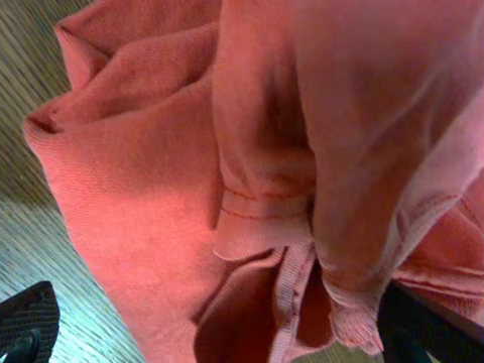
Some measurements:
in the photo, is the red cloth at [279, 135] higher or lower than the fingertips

higher

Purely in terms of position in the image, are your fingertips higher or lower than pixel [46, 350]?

higher

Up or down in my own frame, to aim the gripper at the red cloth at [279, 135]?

up

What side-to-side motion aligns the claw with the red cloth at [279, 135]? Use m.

right 0.016 metres

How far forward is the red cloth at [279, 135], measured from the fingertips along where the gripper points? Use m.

around 0.005 metres

